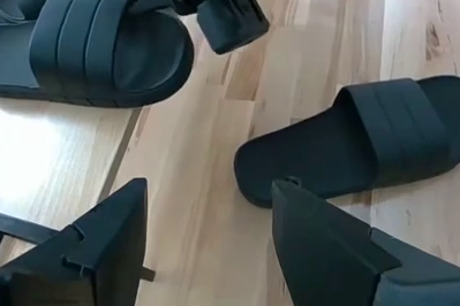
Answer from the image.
### Operator check: the strap @ (400, 120) left or right of TCP?
a: left
b: right
b

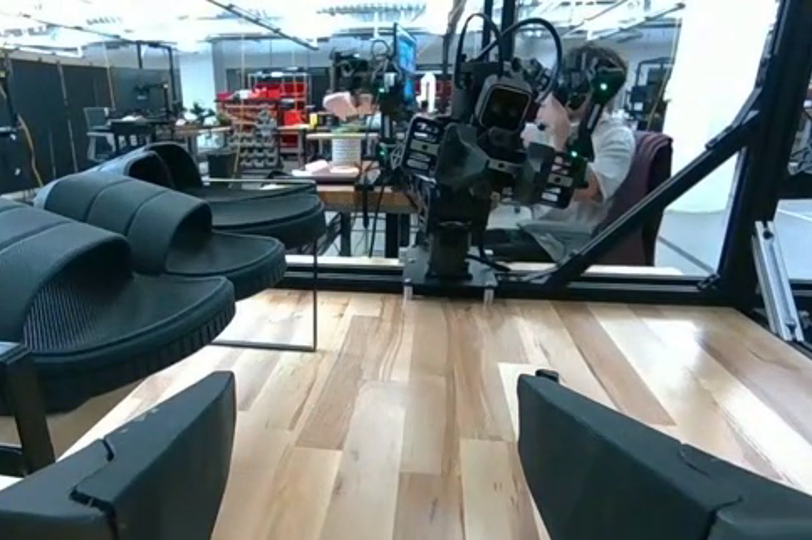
### Operator check: the strap @ (136, 208) left or right of TCP?
a: left
b: right
a

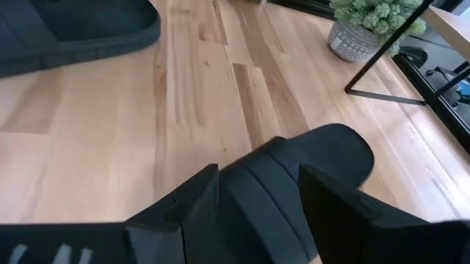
### Operator check: the potted plant @ (371, 18) left or right of TCP?
a: left
b: right
b

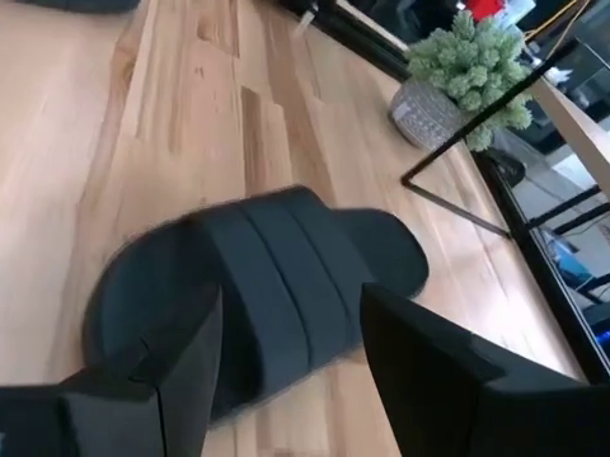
### Operator check: the potted plant @ (467, 67) left or right of TCP?
a: right
b: left
a

